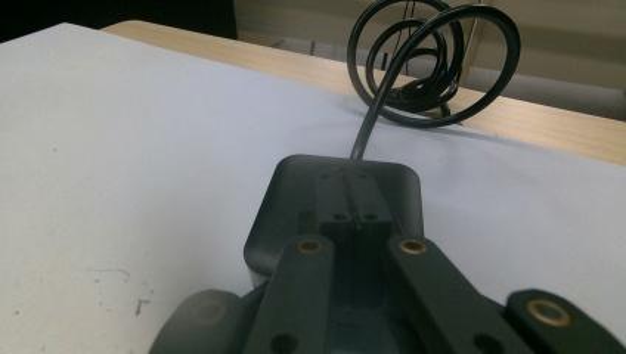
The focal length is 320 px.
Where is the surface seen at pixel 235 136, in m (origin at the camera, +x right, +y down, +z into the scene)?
(-0.059, -0.032, 0.249)

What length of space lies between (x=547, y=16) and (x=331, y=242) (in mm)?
1322

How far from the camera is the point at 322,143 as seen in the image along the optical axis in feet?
0.782

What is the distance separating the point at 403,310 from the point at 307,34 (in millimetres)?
1562

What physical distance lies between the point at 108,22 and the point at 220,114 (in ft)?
2.640

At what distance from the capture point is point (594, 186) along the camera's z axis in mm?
196

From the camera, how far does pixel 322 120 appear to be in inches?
10.27

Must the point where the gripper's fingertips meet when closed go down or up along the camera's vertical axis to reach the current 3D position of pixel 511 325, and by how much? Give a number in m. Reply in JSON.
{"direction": "down", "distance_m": 0.018}

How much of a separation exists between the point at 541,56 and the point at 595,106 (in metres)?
0.284

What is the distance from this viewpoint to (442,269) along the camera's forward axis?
0.209 ft

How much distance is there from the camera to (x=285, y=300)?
56 mm

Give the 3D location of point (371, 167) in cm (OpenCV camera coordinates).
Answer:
(2.2, -0.4, 11.9)

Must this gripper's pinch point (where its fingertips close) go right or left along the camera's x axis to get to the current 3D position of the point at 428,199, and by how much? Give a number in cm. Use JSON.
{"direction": "right", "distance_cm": 6.2}

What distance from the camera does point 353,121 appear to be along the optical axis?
0.841ft

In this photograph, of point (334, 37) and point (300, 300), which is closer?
point (300, 300)

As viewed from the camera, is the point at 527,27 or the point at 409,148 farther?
the point at 527,27

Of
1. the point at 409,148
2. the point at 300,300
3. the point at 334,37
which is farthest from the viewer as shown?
the point at 334,37

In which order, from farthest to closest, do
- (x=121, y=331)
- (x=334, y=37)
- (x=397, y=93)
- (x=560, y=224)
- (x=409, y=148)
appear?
(x=334, y=37) → (x=397, y=93) → (x=409, y=148) → (x=560, y=224) → (x=121, y=331)

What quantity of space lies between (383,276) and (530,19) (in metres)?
1.313

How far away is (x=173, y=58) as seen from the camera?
1.186ft

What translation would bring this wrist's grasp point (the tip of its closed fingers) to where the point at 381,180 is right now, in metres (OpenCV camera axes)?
(0.016, -0.007, 0.002)

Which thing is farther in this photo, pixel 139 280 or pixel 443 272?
pixel 139 280

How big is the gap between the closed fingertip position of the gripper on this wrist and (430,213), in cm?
9.6

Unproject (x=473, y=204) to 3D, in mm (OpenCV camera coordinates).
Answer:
(96, 16, 190)

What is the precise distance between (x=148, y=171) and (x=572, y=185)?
278mm

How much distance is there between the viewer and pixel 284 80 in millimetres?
313

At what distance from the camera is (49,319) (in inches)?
5.88
